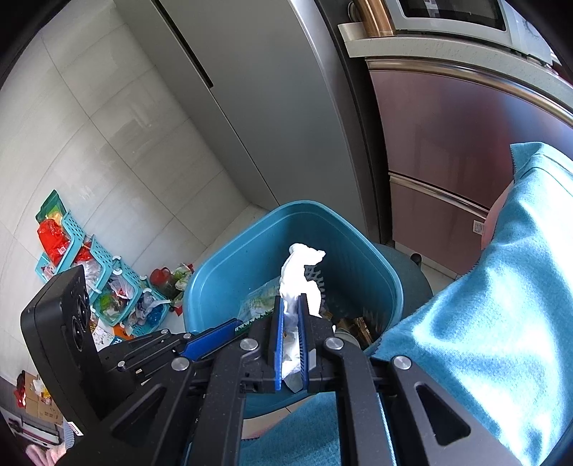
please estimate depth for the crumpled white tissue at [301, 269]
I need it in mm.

about 141 millimetres

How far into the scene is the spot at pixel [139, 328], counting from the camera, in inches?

about 41.5 inches

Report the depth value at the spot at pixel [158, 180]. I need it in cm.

about 104.2 centimetres

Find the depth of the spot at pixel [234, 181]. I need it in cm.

about 133.1 centimetres

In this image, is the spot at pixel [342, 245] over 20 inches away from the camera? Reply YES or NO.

NO

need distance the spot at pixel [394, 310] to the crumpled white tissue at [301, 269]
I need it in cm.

about 8.0 centimetres

